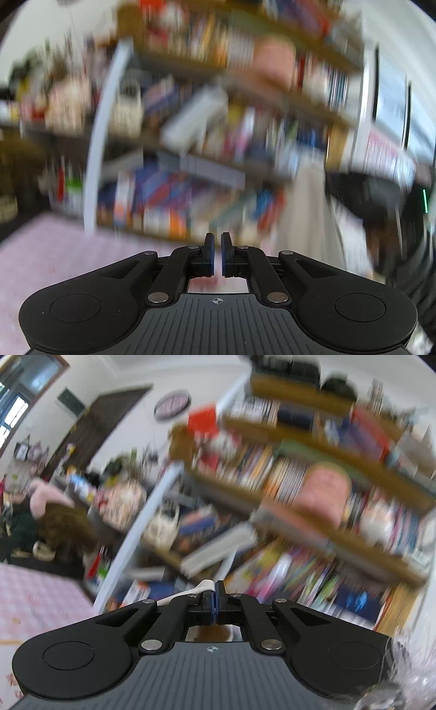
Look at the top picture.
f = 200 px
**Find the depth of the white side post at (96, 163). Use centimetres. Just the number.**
52

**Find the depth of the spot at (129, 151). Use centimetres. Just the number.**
62

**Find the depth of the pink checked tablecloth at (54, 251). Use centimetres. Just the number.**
37

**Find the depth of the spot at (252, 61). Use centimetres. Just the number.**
58

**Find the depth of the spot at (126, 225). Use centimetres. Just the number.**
59

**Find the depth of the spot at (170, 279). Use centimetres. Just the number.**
7

